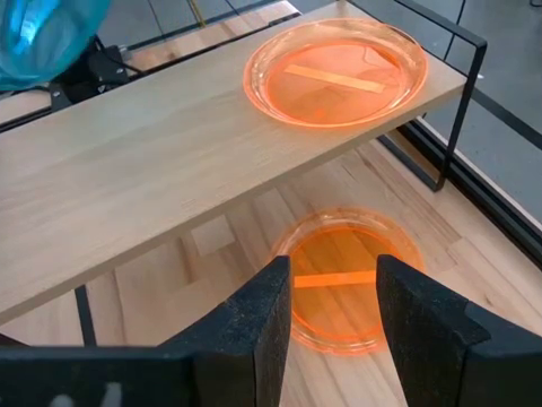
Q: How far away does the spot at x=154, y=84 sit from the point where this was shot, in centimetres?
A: about 37.4 centimetres
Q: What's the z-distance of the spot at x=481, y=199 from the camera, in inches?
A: about 14.8 inches
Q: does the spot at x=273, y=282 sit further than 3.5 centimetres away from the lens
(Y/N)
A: Y
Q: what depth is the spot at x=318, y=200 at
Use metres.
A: about 0.429 metres
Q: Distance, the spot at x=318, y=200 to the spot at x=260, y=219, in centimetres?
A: about 7.2 centimetres
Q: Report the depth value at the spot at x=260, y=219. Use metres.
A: about 0.428 metres
